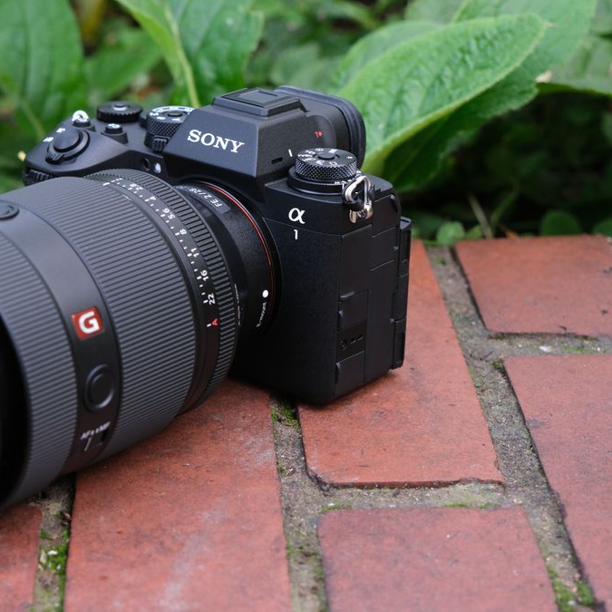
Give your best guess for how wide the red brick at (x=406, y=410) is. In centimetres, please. about 6.4 cm
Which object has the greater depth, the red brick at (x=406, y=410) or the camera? the red brick
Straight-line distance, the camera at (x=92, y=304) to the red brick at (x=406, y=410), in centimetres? about 14.2 cm
